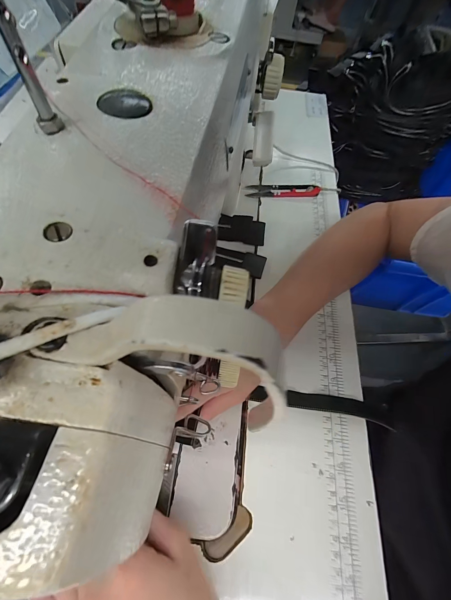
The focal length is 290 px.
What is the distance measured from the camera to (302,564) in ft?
0.730

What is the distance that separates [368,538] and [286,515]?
0.066m

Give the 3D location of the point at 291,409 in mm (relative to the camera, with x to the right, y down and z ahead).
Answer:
(61, 102, 273)

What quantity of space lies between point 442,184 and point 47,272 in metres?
0.918

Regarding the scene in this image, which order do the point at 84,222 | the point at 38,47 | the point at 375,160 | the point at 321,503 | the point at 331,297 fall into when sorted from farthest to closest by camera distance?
the point at 375,160, the point at 38,47, the point at 331,297, the point at 321,503, the point at 84,222

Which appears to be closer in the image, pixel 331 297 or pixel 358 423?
pixel 358 423

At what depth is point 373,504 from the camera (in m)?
0.244

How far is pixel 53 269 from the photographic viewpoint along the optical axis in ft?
0.253

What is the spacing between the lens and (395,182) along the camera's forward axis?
2.375ft

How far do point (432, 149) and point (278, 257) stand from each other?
22.54 inches

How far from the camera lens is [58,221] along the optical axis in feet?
0.279

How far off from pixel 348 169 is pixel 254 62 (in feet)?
1.579

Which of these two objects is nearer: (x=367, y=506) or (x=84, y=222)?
(x=84, y=222)

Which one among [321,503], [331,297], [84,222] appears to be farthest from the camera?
[331,297]

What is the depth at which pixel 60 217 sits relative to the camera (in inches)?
3.36

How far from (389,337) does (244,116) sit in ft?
3.042

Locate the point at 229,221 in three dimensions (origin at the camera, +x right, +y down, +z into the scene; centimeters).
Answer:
(0.6, -10.0, 37.1)

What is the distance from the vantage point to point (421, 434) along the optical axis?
12.09 inches

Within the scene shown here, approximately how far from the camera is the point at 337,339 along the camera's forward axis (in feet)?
1.025

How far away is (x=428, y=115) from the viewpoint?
1.956 ft

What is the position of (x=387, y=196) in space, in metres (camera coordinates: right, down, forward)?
(0.423, -0.271, 0.763)

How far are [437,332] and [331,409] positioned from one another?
104.1 centimetres

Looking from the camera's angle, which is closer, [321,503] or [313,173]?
[321,503]
